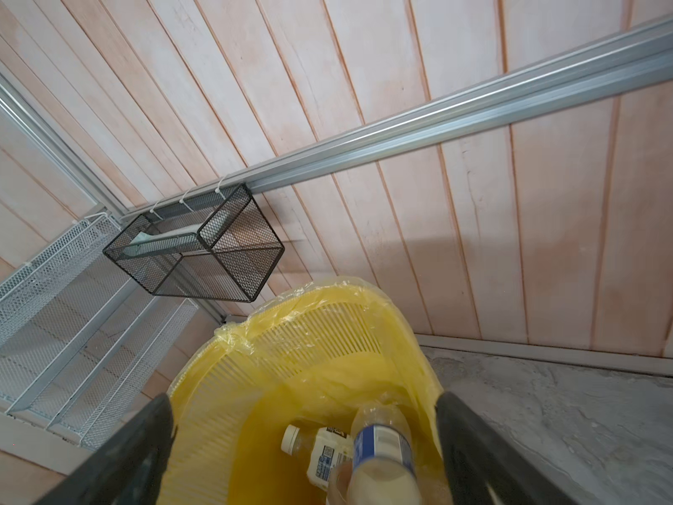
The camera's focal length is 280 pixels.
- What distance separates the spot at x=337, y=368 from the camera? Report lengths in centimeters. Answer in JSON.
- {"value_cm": 34.2}
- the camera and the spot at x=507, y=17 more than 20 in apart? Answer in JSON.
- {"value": false}
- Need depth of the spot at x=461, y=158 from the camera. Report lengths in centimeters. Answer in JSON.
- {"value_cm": 33.8}
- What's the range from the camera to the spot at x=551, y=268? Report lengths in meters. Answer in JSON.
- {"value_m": 0.397}
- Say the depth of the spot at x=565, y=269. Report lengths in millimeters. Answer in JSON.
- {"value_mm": 391}
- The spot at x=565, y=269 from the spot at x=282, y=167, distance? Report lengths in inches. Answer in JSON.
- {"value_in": 15.5}
